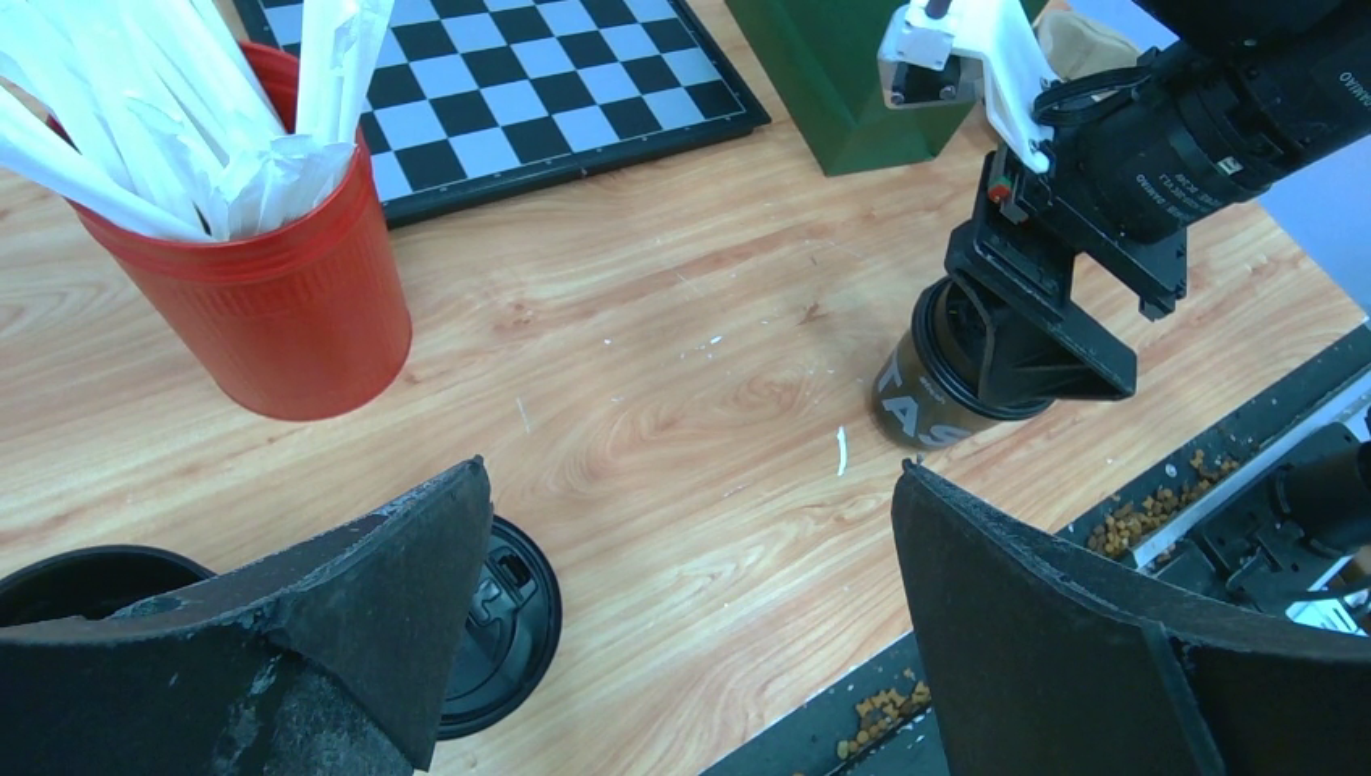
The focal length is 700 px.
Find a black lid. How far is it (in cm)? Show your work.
Pixel: (511, 634)
Endpoints: (484, 728), (535, 546)
Size in the image = √((535 − 484)² + (728 − 546)²) = 189 px
True size ≈ 7.6 cm
Distance = focal length × true size ÷ size in the image = 700 × 7.6 ÷ 189 = 28.1 cm
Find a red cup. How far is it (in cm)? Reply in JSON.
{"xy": [283, 307], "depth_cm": 28.7}
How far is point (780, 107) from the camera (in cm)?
56.7
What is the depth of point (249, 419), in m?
0.367
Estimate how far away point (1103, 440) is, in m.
0.492
